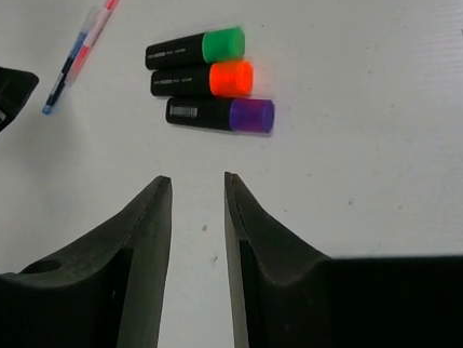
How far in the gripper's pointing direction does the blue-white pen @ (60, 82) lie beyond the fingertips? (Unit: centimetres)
The blue-white pen @ (60, 82): 27.5 cm.

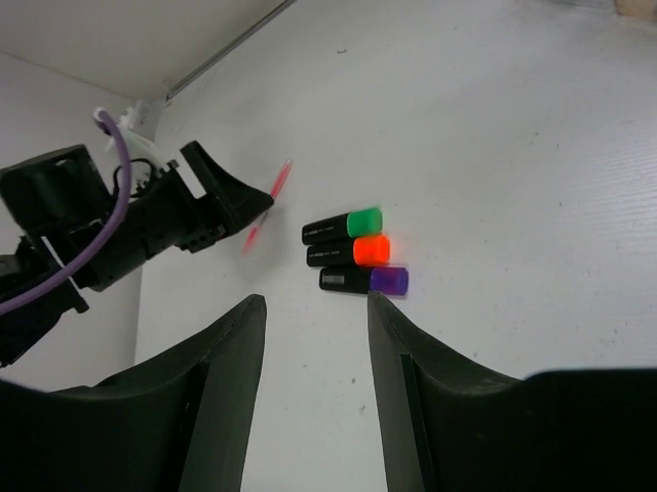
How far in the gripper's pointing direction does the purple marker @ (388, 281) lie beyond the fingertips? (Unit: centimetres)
The purple marker @ (388, 281): 13.1 cm.

